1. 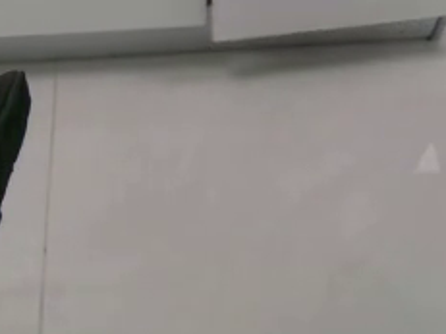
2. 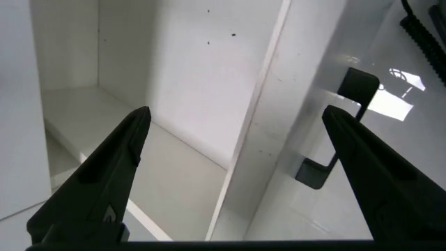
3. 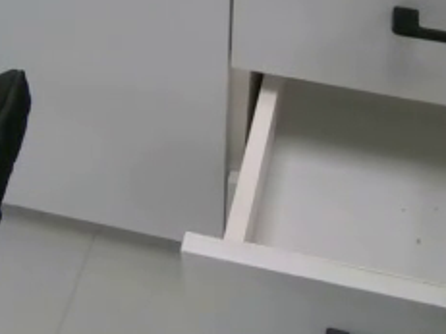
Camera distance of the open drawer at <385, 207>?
28.1 in

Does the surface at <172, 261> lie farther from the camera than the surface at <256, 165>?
yes

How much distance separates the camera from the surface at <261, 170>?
24.2 in

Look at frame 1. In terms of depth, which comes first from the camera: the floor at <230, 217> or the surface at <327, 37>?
the floor at <230, 217>

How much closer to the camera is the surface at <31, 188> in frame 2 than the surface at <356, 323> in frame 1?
17.6 in

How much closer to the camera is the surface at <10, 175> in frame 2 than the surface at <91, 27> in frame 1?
21.1 in

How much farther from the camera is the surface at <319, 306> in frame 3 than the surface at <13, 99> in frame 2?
13.1 in

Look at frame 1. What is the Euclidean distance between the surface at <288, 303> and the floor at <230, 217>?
4.8 in

